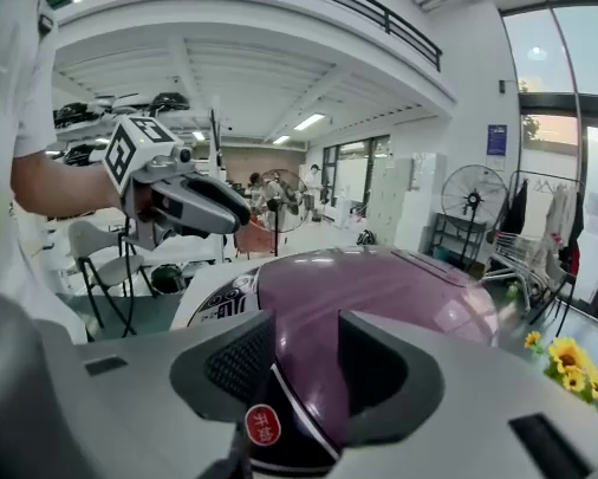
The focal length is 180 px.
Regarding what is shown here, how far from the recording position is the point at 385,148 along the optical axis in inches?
142.73

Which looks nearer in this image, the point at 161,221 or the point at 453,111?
the point at 161,221

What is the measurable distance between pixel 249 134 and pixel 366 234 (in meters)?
4.638

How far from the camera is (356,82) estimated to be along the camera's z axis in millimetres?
2047

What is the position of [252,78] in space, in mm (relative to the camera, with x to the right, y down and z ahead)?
(-746, -2424, 2095)

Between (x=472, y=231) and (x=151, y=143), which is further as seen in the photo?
(x=472, y=231)

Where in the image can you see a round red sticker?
(262, 426)

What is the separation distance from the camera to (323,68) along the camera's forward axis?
1.777m

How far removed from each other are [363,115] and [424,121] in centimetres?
144.8

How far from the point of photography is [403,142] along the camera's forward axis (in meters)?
2.930

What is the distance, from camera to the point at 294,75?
1.997 metres

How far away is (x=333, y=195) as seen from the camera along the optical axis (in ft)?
17.855

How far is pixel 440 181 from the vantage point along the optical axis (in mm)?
2287

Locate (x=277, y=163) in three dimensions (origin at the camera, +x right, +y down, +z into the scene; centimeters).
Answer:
(-76.2, -256.3, 575.7)

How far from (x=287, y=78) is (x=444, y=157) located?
2.772 meters

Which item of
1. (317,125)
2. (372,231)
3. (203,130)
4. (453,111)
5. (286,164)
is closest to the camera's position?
(203,130)

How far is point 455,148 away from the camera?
201.6 centimetres

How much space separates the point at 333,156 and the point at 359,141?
1.076m
